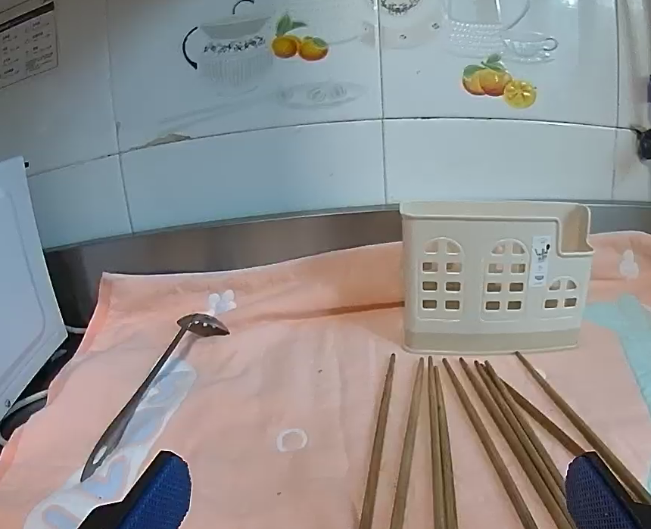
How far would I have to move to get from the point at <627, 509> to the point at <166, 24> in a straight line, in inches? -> The distance separating the point at <627, 509> and the point at <166, 24> is roughly 23.5 in.
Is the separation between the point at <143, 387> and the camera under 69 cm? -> yes
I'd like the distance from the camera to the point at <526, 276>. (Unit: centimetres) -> Seen from the camera, the point at <526, 276> lies at a depth of 40.8 cm.
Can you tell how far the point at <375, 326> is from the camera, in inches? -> The camera sees the point at <375, 326> at a depth of 20.2 in.
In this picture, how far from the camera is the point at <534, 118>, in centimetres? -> From the lens, the point at <534, 118> is about 53.5 cm away.
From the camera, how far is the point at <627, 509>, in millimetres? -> In camera coordinates, the point at <627, 509> has a depth of 68 mm.
